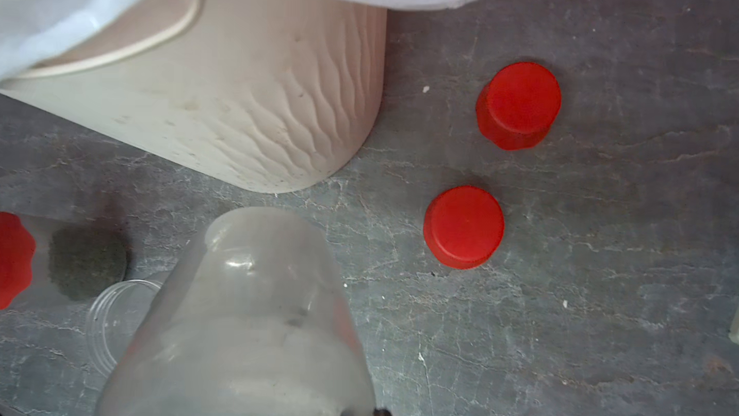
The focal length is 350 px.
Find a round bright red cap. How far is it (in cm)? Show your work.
Position in the image: (464, 219)
Endpoints: (430, 249), (499, 204)
Size in pixels = √((499 - 430)² + (249 - 204)²) = 82 px
True size ≈ 6.9 cm
Distance from the camera = focal length · true size / size in pixels = 350 · 6.9 / 82 = 29.5 cm
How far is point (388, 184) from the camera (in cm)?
34.6
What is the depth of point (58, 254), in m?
0.288
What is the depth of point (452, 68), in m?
0.350
